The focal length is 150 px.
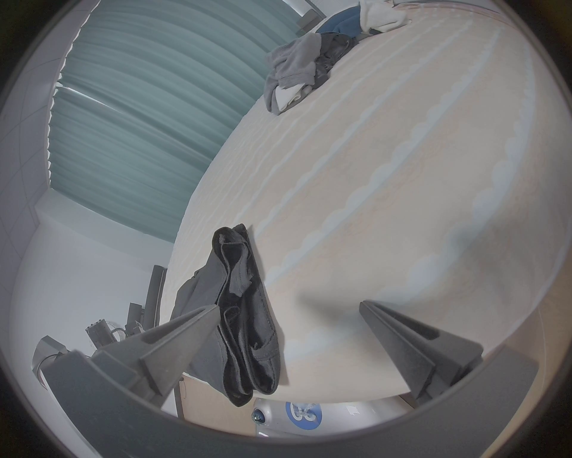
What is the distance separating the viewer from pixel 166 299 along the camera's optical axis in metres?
0.63

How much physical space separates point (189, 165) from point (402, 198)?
6.331 ft

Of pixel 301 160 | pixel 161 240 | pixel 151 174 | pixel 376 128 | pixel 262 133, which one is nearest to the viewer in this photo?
pixel 376 128

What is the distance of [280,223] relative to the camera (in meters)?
0.18

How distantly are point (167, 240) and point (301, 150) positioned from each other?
9.152ft

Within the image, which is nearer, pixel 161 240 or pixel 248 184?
pixel 248 184

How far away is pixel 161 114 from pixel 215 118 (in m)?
0.55

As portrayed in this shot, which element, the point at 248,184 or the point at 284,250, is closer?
the point at 284,250

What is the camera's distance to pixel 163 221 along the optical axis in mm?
1900

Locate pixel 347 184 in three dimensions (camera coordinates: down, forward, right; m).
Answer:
(-0.042, 0.134, 0.057)

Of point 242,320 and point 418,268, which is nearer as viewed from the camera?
point 418,268

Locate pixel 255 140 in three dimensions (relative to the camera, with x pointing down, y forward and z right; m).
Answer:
(-0.263, 0.415, -0.089)

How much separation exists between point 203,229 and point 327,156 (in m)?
0.43

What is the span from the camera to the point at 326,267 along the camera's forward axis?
0.394ft

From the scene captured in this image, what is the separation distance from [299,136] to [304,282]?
225 mm

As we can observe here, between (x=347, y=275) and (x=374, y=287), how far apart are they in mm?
22

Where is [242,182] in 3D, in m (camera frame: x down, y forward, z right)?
(-0.109, 0.346, -0.102)

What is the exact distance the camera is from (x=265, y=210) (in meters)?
0.22

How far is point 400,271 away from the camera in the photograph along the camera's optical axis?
7.9 centimetres

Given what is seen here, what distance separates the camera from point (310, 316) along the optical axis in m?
0.11

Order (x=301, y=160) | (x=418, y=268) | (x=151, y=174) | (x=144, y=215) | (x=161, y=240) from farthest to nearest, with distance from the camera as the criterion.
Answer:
1. (x=161, y=240)
2. (x=144, y=215)
3. (x=151, y=174)
4. (x=301, y=160)
5. (x=418, y=268)

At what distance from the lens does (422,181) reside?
0.08m

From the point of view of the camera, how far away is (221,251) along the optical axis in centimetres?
19.6
